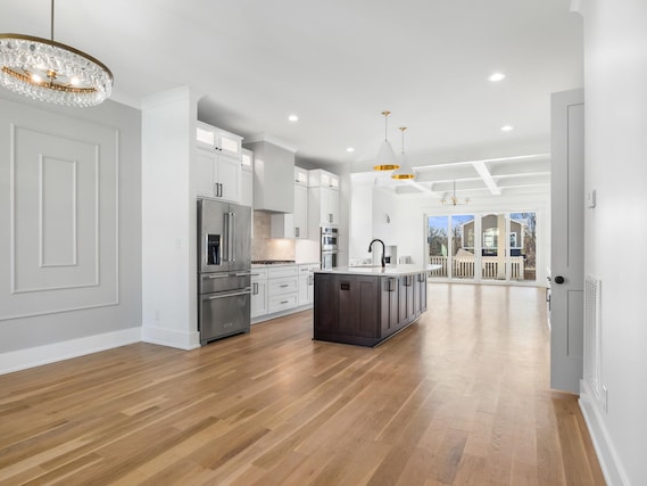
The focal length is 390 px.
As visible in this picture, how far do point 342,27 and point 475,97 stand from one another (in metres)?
2.26

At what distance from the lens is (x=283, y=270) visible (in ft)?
21.0

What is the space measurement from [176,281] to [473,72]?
4.01m

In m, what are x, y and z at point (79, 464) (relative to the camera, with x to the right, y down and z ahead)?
(-1.32, 1.19, 2.07)

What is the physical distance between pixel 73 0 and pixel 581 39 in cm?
411

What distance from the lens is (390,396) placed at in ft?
9.85

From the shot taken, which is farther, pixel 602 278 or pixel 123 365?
pixel 123 365

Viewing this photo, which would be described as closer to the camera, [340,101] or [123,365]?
[123,365]

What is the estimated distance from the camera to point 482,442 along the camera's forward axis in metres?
2.32

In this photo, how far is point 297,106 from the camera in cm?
499

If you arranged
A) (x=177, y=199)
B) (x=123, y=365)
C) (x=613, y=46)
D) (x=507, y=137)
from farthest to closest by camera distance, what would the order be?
(x=507, y=137) → (x=177, y=199) → (x=123, y=365) → (x=613, y=46)

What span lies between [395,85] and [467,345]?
311 cm

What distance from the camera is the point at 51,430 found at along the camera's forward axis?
8.06 feet

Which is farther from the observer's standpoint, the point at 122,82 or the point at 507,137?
the point at 507,137

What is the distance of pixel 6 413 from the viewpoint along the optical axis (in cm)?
271

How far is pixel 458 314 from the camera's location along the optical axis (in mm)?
6611

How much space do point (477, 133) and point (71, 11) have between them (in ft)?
17.8

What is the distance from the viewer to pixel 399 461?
2.10 meters

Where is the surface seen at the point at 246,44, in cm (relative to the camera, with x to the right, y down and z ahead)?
(-69, -177, 345)

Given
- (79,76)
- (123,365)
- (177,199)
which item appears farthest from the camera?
(177,199)

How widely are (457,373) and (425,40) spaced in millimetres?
2995

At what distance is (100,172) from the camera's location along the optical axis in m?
4.40

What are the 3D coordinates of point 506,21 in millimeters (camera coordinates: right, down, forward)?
(1469, -1780, 3120)
